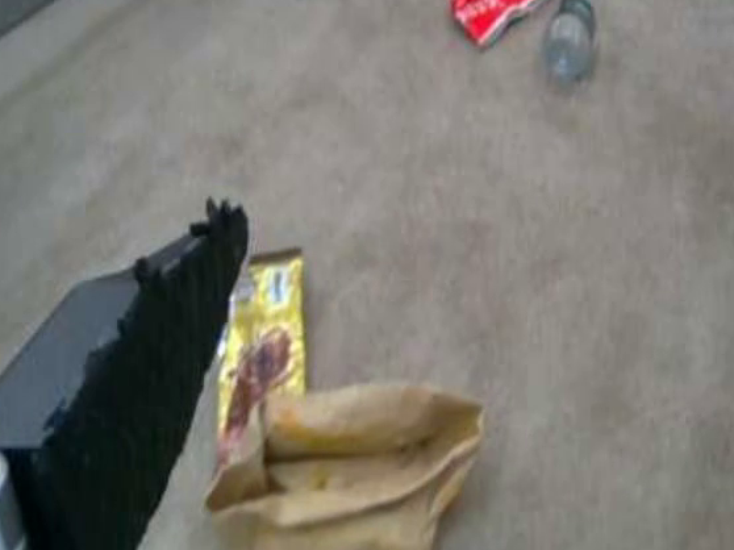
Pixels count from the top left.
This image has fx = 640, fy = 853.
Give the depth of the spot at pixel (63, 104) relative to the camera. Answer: 0.919 meters
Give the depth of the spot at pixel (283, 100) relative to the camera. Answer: 0.841 meters
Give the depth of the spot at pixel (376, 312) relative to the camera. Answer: 0.598 meters
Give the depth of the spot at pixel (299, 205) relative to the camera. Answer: 0.708 meters
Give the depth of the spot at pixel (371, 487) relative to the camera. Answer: 0.451 meters
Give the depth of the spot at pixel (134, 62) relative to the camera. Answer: 0.963 meters
